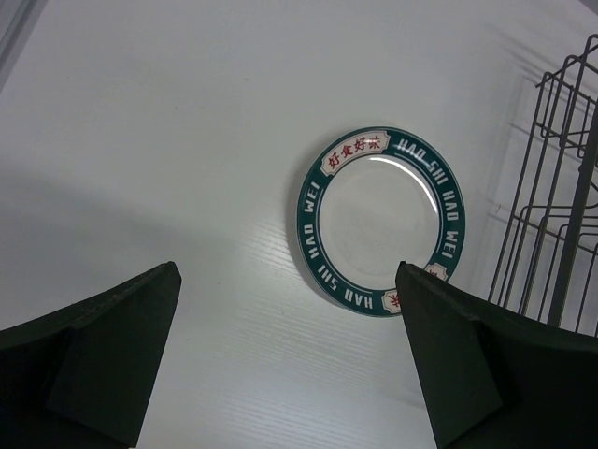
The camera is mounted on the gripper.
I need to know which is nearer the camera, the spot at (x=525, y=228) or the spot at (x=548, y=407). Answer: spot at (x=548, y=407)
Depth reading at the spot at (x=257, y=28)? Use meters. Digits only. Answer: 0.331
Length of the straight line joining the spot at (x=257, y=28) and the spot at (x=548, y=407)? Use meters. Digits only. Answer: 0.352
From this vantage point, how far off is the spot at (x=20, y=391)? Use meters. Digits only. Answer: 0.065
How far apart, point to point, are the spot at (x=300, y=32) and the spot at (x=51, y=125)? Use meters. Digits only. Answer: 0.228
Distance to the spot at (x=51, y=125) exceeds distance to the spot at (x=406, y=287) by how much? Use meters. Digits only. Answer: 0.147
